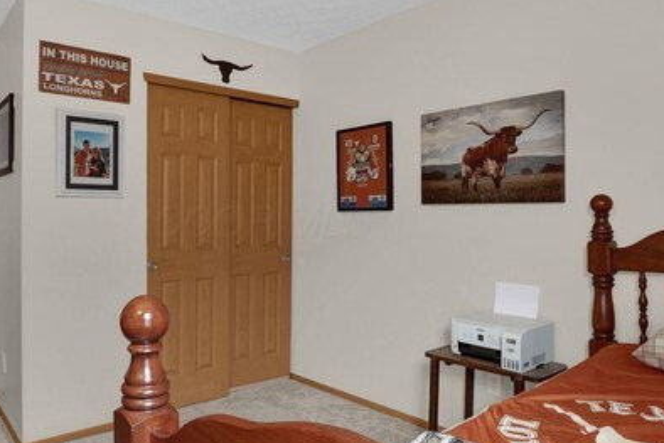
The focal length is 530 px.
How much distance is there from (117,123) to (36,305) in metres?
1.14

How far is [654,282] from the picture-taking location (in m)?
2.48

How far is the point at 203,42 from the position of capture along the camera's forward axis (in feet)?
11.5

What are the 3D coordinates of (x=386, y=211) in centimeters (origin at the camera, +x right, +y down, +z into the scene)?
(33, -7, 351)

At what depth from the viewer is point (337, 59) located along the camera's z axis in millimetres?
3818

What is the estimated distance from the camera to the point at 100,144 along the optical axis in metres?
2.96

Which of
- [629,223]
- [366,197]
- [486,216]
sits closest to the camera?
[629,223]

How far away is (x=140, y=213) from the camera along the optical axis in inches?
125

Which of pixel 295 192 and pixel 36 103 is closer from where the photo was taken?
pixel 36 103

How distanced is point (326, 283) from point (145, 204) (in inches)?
55.9

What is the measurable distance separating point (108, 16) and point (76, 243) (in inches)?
53.6

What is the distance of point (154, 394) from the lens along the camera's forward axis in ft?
2.80

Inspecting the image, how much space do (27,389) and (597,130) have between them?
3145mm

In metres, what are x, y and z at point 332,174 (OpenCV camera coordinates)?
(-0.01, -0.34, 3.86)

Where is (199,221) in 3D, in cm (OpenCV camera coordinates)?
(-91, 0, 356)

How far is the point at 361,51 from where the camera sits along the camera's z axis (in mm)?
3654

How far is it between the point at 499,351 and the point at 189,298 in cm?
195

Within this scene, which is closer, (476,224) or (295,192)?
(476,224)

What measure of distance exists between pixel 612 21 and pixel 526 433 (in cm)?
197

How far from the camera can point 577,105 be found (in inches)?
106

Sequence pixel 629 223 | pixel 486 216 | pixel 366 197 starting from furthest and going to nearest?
1. pixel 366 197
2. pixel 486 216
3. pixel 629 223

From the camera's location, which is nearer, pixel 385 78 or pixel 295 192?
pixel 385 78

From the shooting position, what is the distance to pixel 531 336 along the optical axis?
2587mm
